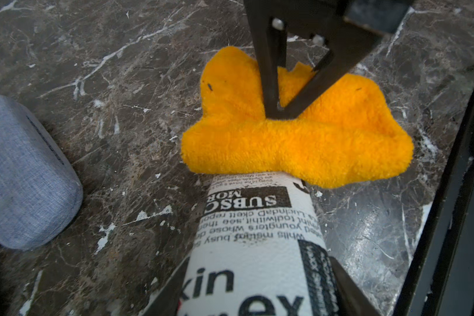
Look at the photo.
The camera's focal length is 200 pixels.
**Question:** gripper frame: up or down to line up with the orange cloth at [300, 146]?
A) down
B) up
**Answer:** B)

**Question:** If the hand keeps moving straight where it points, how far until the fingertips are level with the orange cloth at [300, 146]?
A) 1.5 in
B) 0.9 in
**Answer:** A)

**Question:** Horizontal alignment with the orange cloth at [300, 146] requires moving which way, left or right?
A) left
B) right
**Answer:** B)

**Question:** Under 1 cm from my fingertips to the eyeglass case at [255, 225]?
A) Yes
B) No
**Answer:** B)

